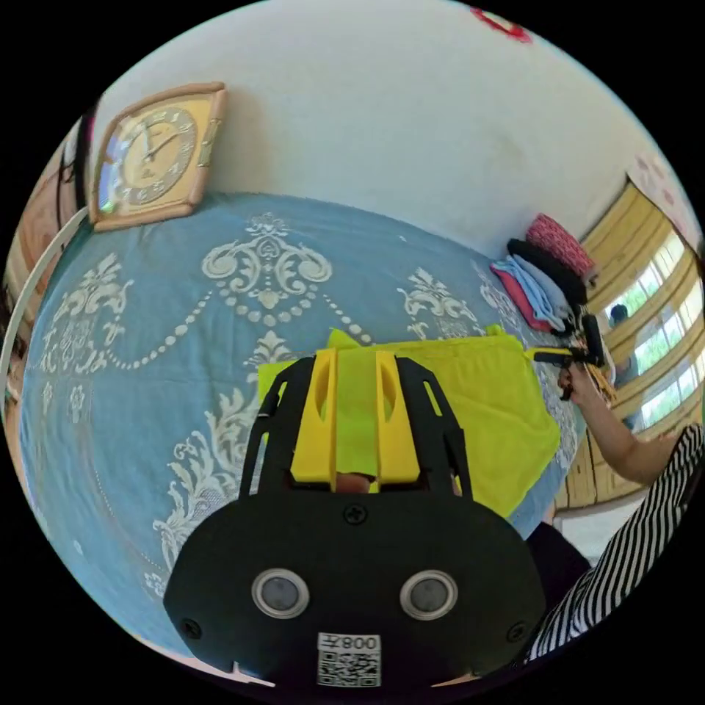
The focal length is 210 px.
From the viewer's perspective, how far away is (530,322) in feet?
2.15

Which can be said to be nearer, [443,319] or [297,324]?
[297,324]

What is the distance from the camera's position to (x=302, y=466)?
6.4 centimetres

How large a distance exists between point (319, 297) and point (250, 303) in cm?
11.6

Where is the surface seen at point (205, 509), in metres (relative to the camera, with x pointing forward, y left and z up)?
(0.151, 0.165, -0.163)

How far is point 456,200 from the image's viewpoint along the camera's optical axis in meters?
0.57

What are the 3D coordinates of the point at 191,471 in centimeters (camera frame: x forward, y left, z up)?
(16.5, 18.5, -12.5)

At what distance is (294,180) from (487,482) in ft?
2.75

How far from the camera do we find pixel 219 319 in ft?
0.85

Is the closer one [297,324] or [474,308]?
[297,324]

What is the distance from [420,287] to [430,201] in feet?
1.35

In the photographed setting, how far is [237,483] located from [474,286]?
0.77m

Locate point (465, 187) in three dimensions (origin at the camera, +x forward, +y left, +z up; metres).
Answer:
(0.528, -0.393, 0.614)

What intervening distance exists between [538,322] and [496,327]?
42.5 cm

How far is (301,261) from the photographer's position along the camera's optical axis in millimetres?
370

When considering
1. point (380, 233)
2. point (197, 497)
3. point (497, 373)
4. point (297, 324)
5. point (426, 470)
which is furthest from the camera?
point (380, 233)

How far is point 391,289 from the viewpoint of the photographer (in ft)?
1.38

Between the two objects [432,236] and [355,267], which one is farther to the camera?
[432,236]

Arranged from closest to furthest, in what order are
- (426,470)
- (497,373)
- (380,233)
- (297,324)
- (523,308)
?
(426,470) < (297,324) < (497,373) < (380,233) < (523,308)

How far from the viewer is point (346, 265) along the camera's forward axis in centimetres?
40.6

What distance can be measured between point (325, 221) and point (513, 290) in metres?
0.78

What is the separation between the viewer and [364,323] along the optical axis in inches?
13.76

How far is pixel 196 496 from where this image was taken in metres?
0.15
